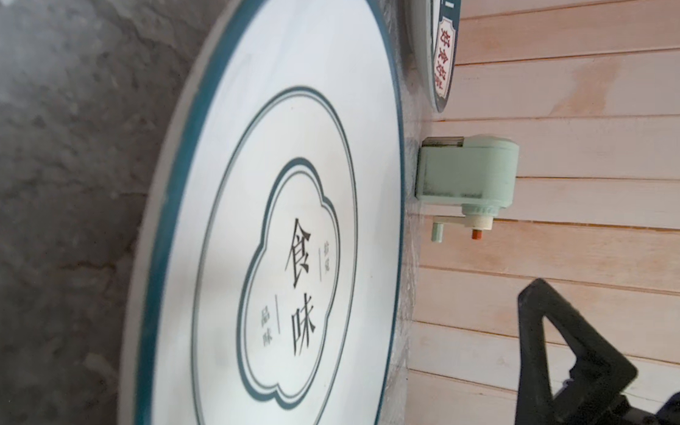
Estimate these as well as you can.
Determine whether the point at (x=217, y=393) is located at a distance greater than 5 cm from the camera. yes
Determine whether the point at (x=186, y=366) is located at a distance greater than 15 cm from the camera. no
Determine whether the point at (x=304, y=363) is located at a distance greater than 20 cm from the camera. no
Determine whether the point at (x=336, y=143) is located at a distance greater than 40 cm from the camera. no
